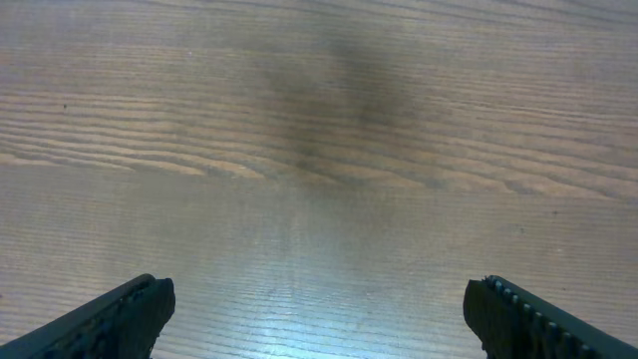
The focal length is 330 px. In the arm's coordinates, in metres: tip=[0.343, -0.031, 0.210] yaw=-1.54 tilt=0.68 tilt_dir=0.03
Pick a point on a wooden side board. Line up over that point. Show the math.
Wooden side board: at (320, 270)
Spot straight below the gripper: (319, 267)
Offset right in the image ≈ 0.001 m
Offset up in the image ≈ -0.004 m
Image right, in the arm's axes = (cos(yaw), sin(yaw)) = (cos(-1.54), sin(-1.54)) = (0.031, -1.000)
Image up, in the arm's axes = (-sin(yaw), cos(yaw)) = (1.000, 0.031)
Move = offset right * image right + offset up * image up = 0.001 * (0.031, -1.000) + (-0.004) * (1.000, 0.031) = (-0.004, -0.001) m
New position = tip + move = (0.343, -0.031) + (-0.004, -0.001) = (0.339, -0.032) m
Distance to move = sqrt((-0.004)^2 + (-0.001)^2) = 0.004 m
Already lined up (within 0.02 m)? 0.004 < 0.02, so yes
